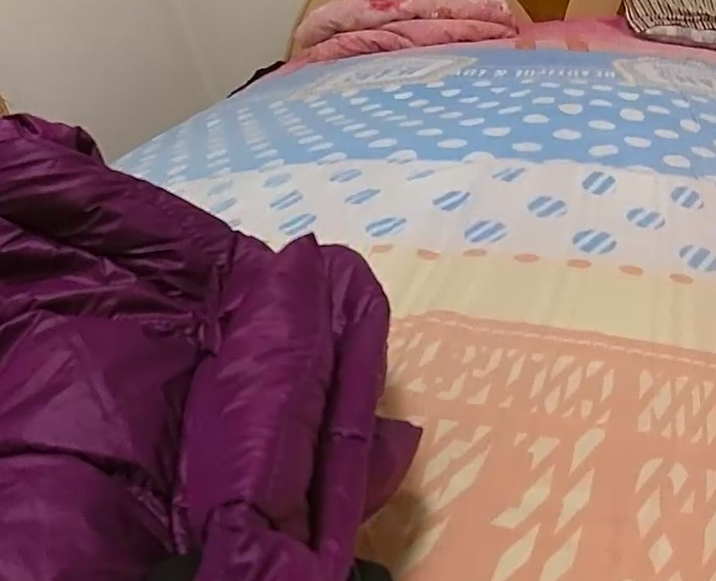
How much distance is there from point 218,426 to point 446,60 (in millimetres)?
1019

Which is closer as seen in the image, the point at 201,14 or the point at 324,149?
the point at 324,149

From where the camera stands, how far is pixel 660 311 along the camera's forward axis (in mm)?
242

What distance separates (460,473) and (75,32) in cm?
200.5

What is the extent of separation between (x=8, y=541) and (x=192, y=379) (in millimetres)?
61

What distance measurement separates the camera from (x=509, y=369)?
0.755 ft

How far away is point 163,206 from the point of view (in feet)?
0.53

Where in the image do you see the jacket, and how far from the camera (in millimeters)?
(44, 388), 111 millimeters

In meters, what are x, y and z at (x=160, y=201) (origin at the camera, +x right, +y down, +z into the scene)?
(-0.064, -0.031, 0.161)

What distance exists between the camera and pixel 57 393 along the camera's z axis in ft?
0.36

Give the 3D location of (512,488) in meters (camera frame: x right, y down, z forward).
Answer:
(0.060, 0.070, 0.176)

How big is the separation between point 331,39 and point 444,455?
1.29 m

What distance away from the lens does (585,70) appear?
2.408 feet

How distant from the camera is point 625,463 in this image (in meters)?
0.17

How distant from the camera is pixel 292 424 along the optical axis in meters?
0.09

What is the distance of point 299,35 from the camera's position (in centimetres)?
129.9

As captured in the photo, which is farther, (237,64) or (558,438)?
(237,64)
